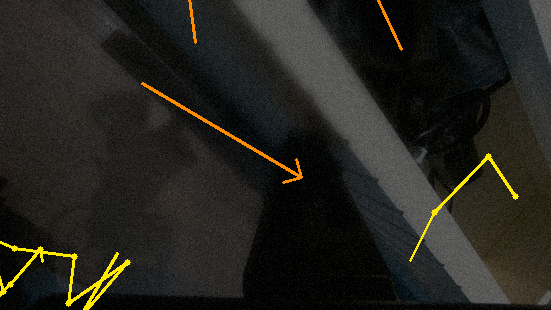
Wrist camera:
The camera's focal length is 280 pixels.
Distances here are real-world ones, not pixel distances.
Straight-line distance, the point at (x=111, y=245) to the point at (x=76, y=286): 0.079 m.
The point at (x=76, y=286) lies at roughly 0.453 m from the camera.
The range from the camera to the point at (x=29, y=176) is 0.414 m.
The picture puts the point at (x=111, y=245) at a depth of 0.472 m.
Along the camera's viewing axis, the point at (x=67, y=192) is 0.437 m out.
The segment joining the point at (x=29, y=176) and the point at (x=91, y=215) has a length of 0.104 m.
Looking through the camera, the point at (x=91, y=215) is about 0.456 m away.
